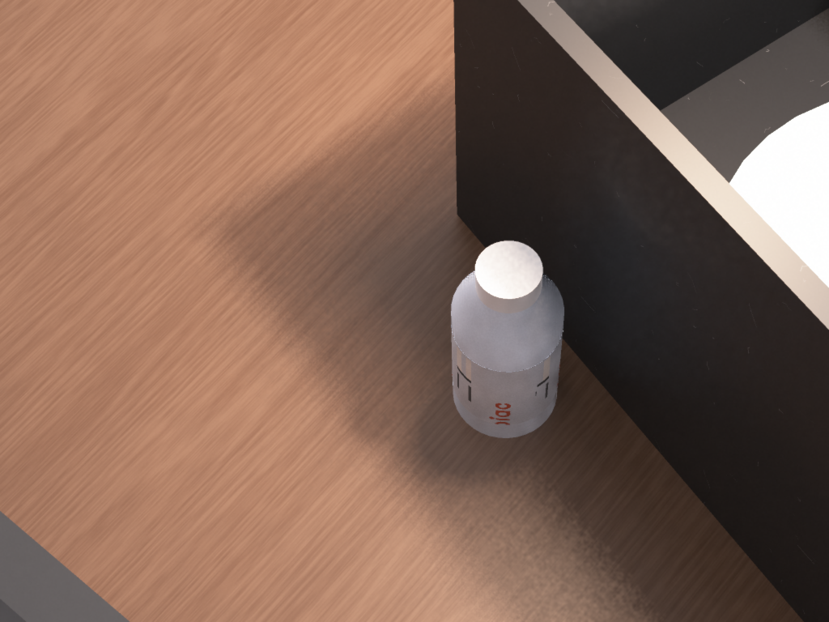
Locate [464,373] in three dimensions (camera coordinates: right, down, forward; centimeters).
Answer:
(2.4, 3.0, 82.6)

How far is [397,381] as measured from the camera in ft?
2.896

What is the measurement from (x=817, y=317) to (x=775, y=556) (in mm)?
194

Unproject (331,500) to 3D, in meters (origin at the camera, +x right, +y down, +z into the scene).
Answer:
(-0.040, 0.092, 0.851)

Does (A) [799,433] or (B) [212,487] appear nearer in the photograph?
(A) [799,433]

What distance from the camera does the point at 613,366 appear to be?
850mm

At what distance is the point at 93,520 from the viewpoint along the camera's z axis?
850mm

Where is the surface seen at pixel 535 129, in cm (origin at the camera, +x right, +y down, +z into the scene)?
(5.4, -8.1, 77.6)

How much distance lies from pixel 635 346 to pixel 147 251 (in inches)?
10.74

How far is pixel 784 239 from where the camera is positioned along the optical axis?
86.1 centimetres

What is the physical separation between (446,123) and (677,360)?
24.3 centimetres

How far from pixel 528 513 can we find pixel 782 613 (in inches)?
5.03

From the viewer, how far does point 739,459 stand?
776 mm

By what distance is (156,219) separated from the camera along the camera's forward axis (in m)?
0.935

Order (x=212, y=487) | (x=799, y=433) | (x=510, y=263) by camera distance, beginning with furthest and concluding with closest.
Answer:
(x=212, y=487)
(x=510, y=263)
(x=799, y=433)

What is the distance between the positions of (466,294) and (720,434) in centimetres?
13.0

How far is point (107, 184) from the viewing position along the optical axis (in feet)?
3.108

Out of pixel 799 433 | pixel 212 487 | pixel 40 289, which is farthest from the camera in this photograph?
pixel 40 289

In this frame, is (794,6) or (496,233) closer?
(496,233)

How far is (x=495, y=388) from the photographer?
82.0cm

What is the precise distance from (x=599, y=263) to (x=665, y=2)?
0.157 m

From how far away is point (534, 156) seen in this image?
79.4cm

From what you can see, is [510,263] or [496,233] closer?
[510,263]
